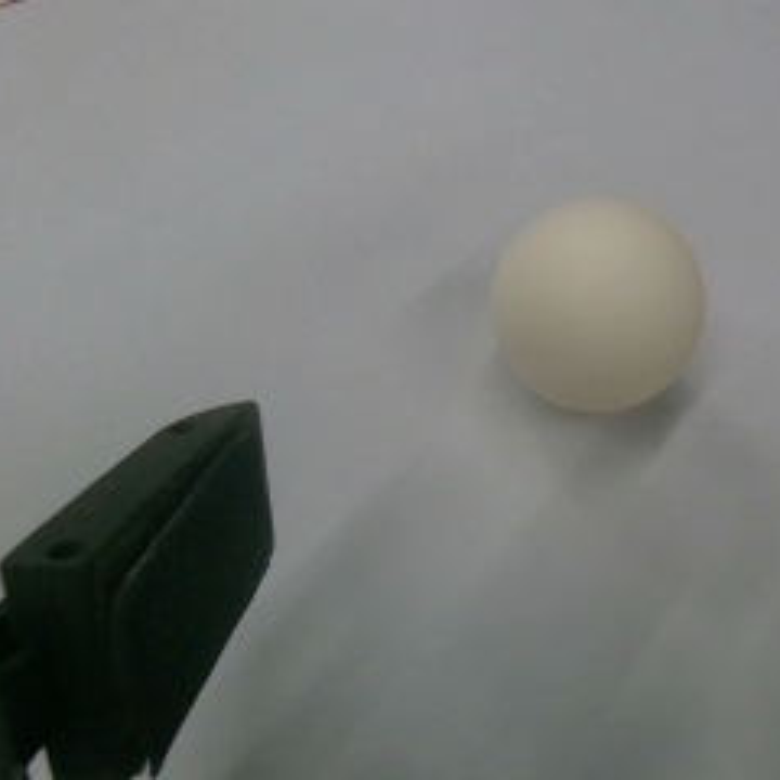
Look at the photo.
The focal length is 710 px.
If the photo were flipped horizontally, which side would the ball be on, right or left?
Left
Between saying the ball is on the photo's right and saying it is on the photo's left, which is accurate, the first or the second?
The first
